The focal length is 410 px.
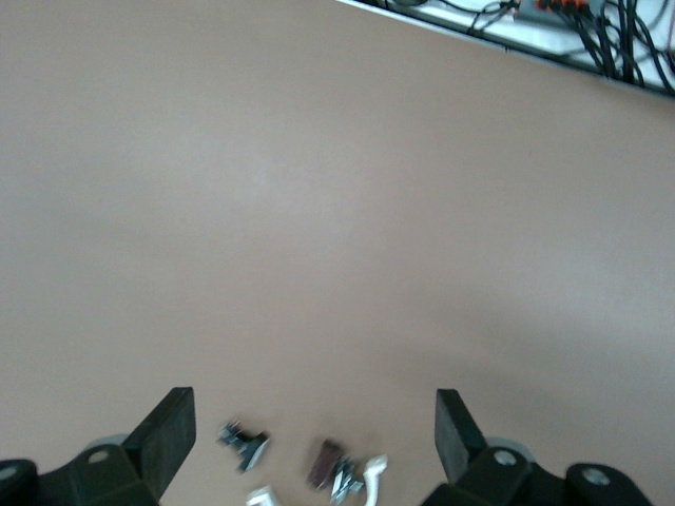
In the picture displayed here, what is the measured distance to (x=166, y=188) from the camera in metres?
0.583

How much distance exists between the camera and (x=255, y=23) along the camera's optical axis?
0.563 metres

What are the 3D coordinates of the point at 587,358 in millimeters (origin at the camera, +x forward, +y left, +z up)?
(539, -328, -135)

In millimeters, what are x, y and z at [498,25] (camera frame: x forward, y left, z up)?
(536, -208, 307)

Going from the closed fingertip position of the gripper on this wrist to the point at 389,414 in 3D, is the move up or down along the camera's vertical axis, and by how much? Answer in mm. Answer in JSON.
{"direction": "down", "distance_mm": 156}

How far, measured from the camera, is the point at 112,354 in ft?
1.970

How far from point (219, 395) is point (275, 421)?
0.089 m

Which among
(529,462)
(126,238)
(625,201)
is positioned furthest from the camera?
(126,238)

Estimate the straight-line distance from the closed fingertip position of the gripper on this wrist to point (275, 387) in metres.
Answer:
0.440

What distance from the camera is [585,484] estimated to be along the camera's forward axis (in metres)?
0.093

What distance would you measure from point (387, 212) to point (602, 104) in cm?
31.1

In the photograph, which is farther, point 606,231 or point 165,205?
point 165,205

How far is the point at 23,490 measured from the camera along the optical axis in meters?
0.096

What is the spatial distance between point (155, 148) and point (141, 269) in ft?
0.577

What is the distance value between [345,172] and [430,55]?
0.193 metres

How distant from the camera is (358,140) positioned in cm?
55.6

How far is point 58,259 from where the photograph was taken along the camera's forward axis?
60.3 centimetres

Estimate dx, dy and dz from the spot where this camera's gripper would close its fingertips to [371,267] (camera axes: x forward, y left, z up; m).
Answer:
(0.396, -0.053, 0.049)

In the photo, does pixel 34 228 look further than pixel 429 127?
Yes

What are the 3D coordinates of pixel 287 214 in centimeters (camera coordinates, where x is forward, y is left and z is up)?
(56.8, 7.4, 6.0)

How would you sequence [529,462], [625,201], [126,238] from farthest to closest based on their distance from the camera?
[126,238] > [625,201] > [529,462]

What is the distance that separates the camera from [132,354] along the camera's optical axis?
59.8 cm

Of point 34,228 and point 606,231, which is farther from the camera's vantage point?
point 34,228

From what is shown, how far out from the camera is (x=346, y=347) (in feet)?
1.862

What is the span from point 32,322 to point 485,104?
0.726 meters

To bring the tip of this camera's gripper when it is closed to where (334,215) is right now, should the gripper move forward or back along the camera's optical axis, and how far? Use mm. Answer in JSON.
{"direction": "forward", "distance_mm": 398}

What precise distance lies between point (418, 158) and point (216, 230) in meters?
0.297
